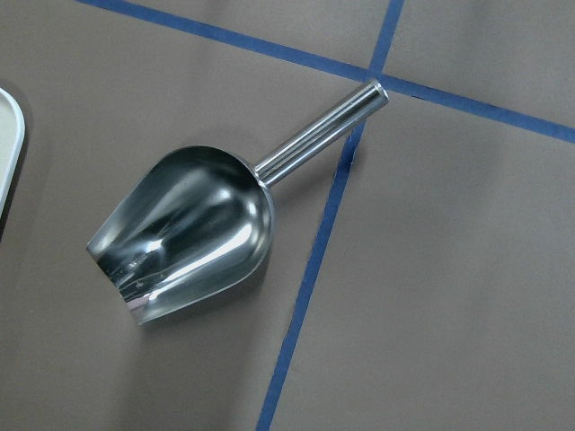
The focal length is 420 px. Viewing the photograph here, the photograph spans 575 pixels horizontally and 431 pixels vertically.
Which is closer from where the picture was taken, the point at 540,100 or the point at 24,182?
the point at 540,100

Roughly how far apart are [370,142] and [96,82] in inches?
8.39

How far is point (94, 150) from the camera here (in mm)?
318

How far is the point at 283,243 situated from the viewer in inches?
12.22

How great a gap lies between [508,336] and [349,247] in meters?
0.131

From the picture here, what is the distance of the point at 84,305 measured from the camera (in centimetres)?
32.1

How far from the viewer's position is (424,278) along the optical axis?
0.304 m

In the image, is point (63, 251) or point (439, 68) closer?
point (439, 68)

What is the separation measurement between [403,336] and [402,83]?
0.609 feet

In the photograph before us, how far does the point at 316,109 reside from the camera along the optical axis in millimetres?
307

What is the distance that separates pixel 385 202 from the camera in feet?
1.000

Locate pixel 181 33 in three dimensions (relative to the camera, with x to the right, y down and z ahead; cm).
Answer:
(-8.0, -13.6, 31.3)

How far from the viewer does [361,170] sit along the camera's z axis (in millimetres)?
306

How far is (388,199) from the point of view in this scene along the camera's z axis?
11.99 inches

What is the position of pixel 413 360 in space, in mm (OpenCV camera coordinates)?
(92, 108, 305)

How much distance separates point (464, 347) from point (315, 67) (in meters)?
0.232

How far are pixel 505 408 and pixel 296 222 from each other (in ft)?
0.667

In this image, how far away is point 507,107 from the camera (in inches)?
11.74

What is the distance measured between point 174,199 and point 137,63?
0.377ft

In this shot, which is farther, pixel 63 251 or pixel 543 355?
pixel 63 251

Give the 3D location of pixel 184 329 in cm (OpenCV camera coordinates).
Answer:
(-7.9, 8.8, 31.6)
